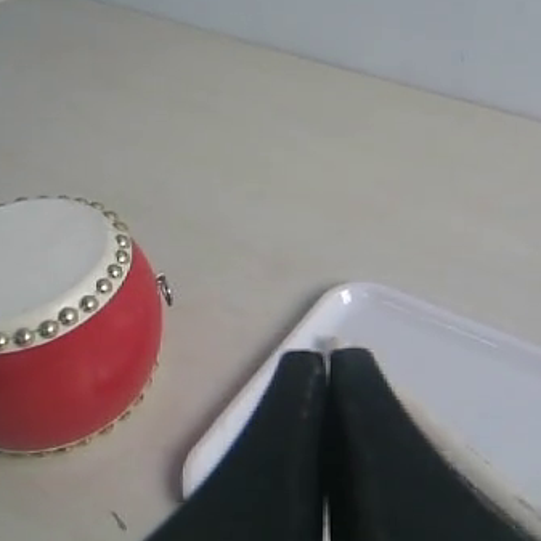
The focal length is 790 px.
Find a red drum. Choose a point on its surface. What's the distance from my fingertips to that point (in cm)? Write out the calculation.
Where the fingertips would meet: at (330, 412), depth ≈ 12.0 cm
Red drum: at (31, 307), depth ≈ 40.7 cm
Forward = object depth - fingertip depth = 40.7 - 12.0 = 28.7 cm
Right of the fingertips ≈ -14.9 cm
Down from the fingertips ≈ 2.6 cm
Distance = sqrt(forward^2 + right^2 + down^2) = sqrt(28.7^2 + (-14.9)^2 + 2.6^2) = 32.4 cm
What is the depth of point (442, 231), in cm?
59.7
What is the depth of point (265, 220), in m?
0.618
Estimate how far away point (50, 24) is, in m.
0.920
